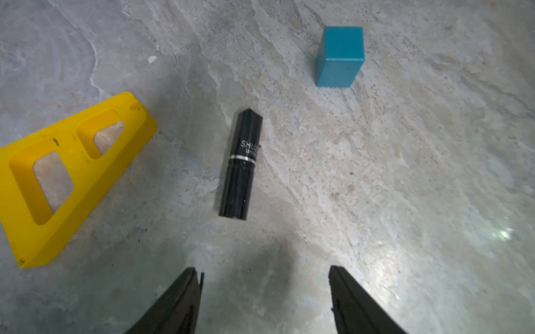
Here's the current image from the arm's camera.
With a barrier placed midway between the teal block at (x=340, y=56) and the loose lipstick, which side of it in the image, left or right, would the arm reach to grab the loose lipstick? Return JSON.
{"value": "left"}
From the camera's view, would pushing the teal block at (x=340, y=56) on its left side make it slide toward the loose lipstick? Return JSON.
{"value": "no"}
Treating the picture as a map oriented with north at the top, which is further south: the teal block at (x=340, y=56) or the loose lipstick? Return JSON.
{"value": "the loose lipstick"}
